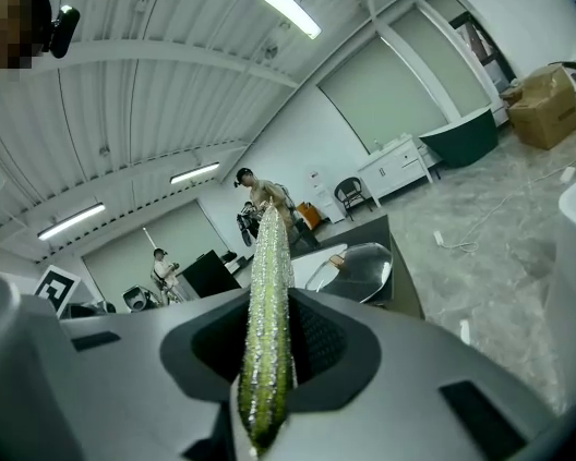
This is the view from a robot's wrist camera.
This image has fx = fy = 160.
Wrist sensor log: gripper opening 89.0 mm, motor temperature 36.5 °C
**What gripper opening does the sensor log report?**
The reported gripper opening is 89.0 mm.

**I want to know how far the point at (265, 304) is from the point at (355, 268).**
approximately 52 cm

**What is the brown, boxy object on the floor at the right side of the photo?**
It is a cardboard box.

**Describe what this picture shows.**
A tilted wide-angle view from a gripper holding a long, bumpy green vegetable that looks like a bitter melon or cucumber, in a large white room with people working in the background.

